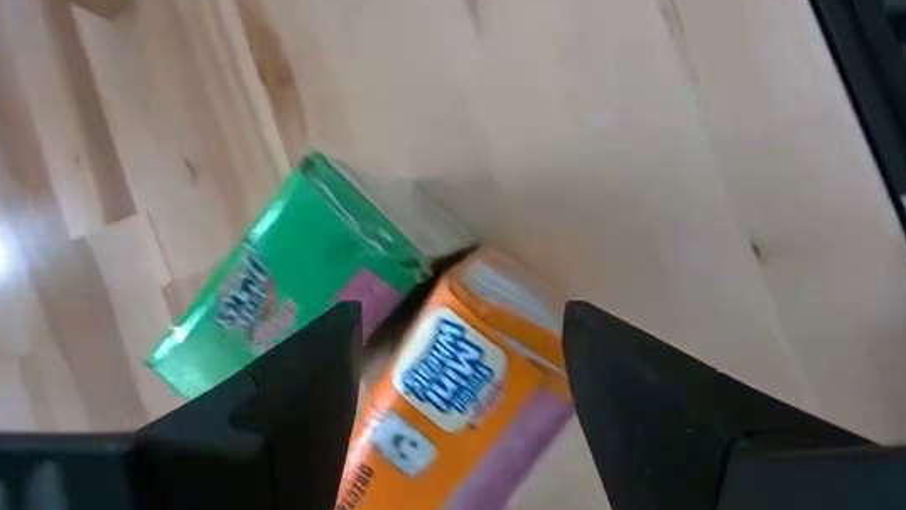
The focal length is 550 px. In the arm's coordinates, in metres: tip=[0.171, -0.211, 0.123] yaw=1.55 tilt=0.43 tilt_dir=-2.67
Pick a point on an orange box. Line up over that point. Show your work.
Orange box: at (468, 412)
Spot straight below the gripper: (480, 317)
Offset right in the picture ≈ -0.004 m
Offset up in the picture ≈ -0.022 m
Picture right, in the arm's axes = (cos(yaw), sin(yaw)) = (cos(1.55), sin(1.55)) = (0.021, 1.000)
Picture up, in the arm's axes = (-sin(yaw), cos(yaw)) = (-1.000, 0.021)
Move = offset right × picture right + offset up × picture up = -0.004 × (0.021, 1.000) + (-0.022) × (-1.000, 0.021) = (0.022, -0.004) m
Target = tip + move = (0.171, -0.211) + (0.022, -0.004) = (0.193, -0.215) m
Length of the move = √(0.022² + (-0.004)²) = 0.022 m
Lined up before moving (within 0.02 m)? 0.022 ≥ 0.02, so no
